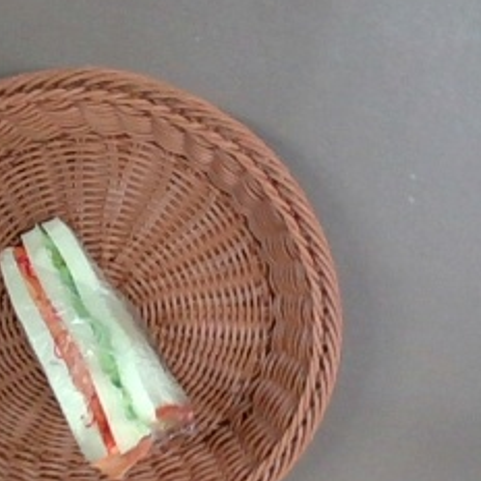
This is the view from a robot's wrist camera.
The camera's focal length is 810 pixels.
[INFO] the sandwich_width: 58 mm.
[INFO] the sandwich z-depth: 428 mm.
